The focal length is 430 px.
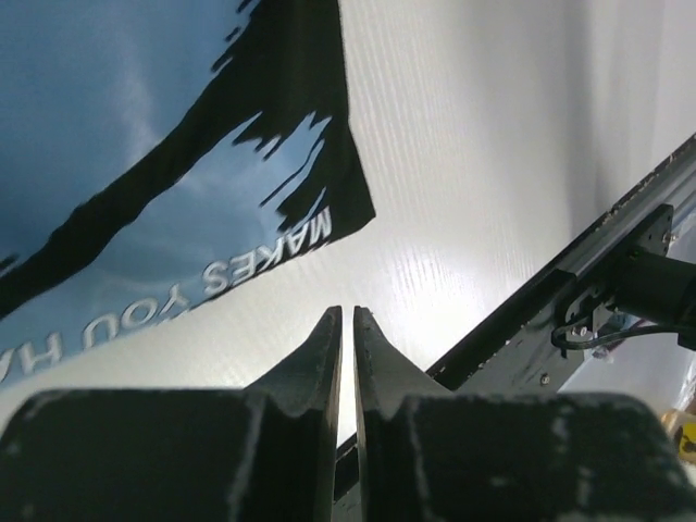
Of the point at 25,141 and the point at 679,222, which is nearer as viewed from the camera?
the point at 25,141

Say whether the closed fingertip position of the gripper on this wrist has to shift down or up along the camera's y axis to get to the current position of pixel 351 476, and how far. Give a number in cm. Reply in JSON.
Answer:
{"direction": "down", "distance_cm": 12.6}

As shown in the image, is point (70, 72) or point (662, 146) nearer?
point (70, 72)

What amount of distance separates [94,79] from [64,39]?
0.40 inches

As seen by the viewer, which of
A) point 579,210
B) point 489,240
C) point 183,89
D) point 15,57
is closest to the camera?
point 15,57

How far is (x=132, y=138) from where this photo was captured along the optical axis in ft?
0.385

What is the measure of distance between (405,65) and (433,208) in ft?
0.261

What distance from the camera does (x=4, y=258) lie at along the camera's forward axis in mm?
107

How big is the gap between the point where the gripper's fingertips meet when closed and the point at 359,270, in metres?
0.078

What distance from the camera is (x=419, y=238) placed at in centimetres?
24.6

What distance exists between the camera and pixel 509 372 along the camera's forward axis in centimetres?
35.2

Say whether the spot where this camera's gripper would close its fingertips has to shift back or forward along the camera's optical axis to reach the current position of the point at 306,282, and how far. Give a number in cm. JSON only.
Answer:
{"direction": "forward", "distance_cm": 5.9}

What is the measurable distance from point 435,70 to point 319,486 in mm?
208

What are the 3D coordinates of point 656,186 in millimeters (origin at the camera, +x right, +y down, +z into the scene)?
(316, -78, 428)

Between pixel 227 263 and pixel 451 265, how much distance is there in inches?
6.45

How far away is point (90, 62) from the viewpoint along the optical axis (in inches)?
4.24

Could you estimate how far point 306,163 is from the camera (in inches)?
6.08

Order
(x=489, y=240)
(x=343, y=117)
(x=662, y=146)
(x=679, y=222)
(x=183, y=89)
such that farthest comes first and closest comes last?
1. (x=679, y=222)
2. (x=662, y=146)
3. (x=489, y=240)
4. (x=343, y=117)
5. (x=183, y=89)

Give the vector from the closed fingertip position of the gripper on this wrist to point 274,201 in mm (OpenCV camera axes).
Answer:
(-25, -39, 1)

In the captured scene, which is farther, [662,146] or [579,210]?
[662,146]

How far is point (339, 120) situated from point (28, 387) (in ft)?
0.494

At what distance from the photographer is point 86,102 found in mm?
109

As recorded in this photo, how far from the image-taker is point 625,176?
1.242 ft

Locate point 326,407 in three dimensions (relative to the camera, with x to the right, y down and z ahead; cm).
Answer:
(-0.4, 2.5, 7.3)

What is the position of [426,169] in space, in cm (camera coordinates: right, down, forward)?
(4.2, -5.1, 23.2)

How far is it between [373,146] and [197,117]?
0.328 ft

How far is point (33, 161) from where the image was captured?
10.6 cm
